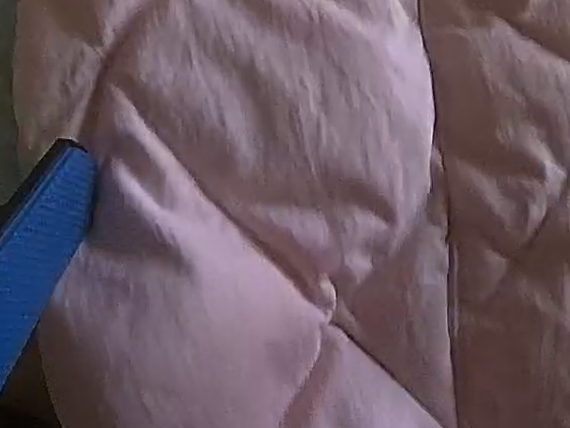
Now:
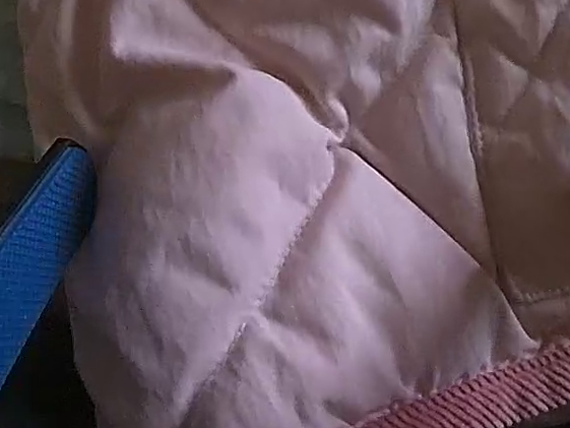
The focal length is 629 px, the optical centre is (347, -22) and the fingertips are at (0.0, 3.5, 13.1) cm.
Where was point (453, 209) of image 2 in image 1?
[427, 384]
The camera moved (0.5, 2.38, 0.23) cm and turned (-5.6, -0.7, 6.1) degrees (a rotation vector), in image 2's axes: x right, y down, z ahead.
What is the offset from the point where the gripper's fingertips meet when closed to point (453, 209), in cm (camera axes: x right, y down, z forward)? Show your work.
Same point in image 1: (427, 384)
Lens distortion: too large to triangulate
Depth by eye ≈ 10.3 cm
Right of the camera ≈ 1.8 cm
Down from the camera ≈ 4.0 cm
From the fingertips = (right, down, depth) - fingertips = (1.8, 4.0, 10.3) - (0.0, 3.5, 13.1) = (1.8, 0.5, -2.8) cm
Is that point where the fingertips would close? maybe
